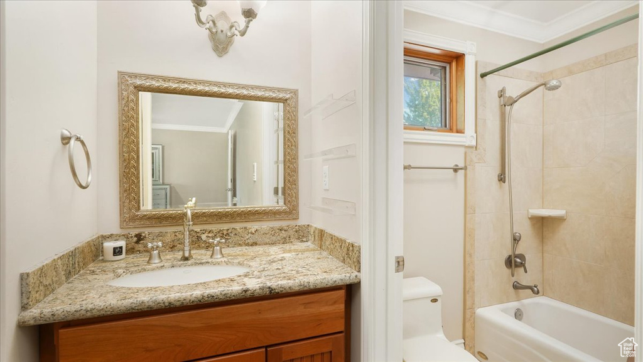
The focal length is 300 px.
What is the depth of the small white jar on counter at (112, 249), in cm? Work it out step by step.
Edges: (102, 250), (125, 250)
Actual span ≈ 10.1 cm
Apparent span = 125 - 102 = 23 px
Depth = focal length × actual span / apparent span = 300 × 10.1 / 23 = 131.7 cm
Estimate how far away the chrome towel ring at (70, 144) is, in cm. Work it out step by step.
Edges: (66, 129), (85, 189)
Actual span ≈ 22.2 cm
Apparent span = √((85 - 66)² + (189 - 129)²) = 63 px
Depth = focal length × actual span / apparent span = 300 × 22.2 / 63 = 105.7 cm
